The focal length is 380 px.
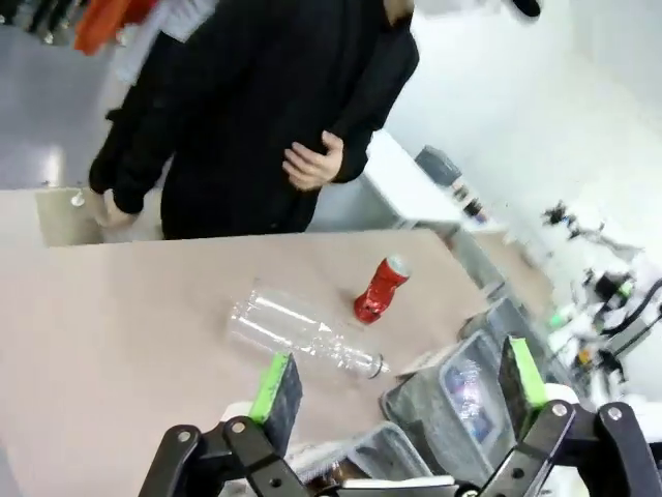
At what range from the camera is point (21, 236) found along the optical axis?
3.383 ft

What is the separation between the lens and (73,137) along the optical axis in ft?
4.945

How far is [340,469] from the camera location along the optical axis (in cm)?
35.3

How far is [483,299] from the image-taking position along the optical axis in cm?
109.7

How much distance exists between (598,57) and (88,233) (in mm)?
3758

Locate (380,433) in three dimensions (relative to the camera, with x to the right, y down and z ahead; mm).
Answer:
(60, 221, 425)

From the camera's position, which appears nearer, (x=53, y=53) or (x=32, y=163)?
(x=32, y=163)

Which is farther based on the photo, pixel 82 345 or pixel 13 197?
pixel 13 197

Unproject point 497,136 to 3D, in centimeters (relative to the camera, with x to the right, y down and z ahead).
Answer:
(150.4, -106.8, 306.7)

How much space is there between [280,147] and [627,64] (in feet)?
10.663

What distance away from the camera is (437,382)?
0.486 meters

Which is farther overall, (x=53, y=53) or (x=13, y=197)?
(x=53, y=53)

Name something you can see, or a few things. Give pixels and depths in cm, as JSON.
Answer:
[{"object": "red can", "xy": [382, 291], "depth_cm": 61.6}]

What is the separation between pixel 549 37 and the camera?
94.01 inches

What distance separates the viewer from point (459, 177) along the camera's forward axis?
2252mm

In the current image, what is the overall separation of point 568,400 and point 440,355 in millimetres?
585

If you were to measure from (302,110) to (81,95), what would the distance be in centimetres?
187.9

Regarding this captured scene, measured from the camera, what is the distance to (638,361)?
2421 millimetres
